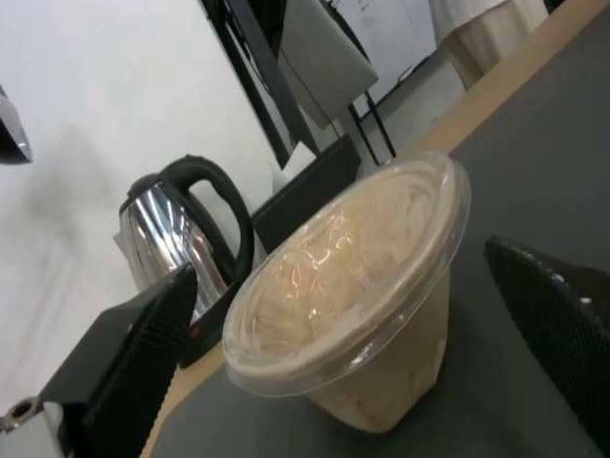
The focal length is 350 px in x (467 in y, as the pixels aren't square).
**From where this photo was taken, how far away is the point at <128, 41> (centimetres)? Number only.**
64.6

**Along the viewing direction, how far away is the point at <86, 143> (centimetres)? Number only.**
65.4

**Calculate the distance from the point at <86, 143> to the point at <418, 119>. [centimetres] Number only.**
269.4

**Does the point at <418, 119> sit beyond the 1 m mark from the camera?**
Yes.

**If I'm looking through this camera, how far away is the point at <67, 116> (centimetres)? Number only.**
64.3

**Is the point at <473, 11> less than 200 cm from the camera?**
Yes.

